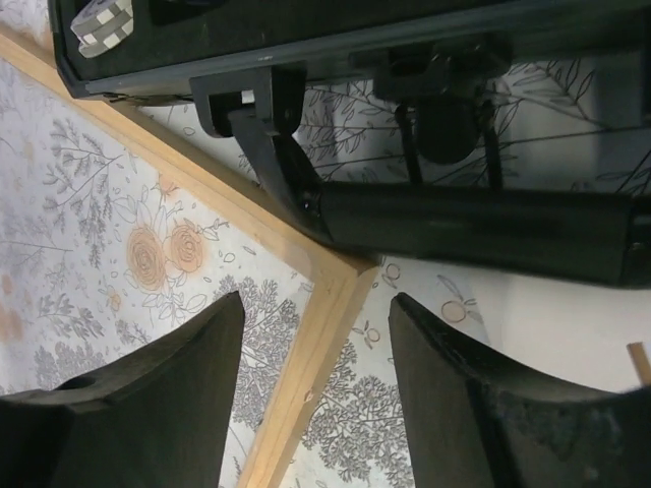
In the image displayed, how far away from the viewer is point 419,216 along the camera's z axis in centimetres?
13.6

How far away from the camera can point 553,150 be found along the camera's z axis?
13.0 centimetres

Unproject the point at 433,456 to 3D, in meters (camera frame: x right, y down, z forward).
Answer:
(0.024, 0.048, 0.098)

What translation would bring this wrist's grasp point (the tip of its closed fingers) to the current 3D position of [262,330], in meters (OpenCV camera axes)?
(-0.027, 0.022, 0.064)

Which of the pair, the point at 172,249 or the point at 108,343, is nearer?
the point at 172,249

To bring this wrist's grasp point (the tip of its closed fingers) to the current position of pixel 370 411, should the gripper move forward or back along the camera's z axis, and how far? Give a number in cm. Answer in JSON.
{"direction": "forward", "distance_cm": 3.5}

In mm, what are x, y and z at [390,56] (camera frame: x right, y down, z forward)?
(15, -43, 102)

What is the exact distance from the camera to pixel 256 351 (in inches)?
8.56

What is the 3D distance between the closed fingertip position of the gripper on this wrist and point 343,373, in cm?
5.5

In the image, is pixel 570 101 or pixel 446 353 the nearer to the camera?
pixel 446 353

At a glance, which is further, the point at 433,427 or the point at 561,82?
the point at 561,82

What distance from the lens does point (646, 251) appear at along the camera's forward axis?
0.103m

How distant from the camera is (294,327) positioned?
201 mm

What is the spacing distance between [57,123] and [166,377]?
0.288 m

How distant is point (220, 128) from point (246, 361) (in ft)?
0.411

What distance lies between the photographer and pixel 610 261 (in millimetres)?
109

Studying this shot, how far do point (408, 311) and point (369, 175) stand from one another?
0.203ft

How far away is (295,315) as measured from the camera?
199mm

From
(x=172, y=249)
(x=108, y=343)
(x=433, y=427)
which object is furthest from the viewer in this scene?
(x=108, y=343)

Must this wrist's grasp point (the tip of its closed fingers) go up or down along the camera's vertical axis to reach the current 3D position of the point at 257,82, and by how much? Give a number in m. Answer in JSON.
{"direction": "up", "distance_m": 0.067}

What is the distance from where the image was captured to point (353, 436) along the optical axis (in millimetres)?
191

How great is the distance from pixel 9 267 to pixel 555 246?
0.441m

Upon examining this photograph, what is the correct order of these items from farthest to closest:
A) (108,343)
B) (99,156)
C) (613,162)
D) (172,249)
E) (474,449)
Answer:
(108,343) → (99,156) → (172,249) → (613,162) → (474,449)

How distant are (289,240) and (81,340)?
23.6 centimetres

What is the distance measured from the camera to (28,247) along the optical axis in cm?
35.6

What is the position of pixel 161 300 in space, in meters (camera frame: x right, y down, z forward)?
(-0.097, 0.033, 0.258)

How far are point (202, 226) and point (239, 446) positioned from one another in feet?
0.400
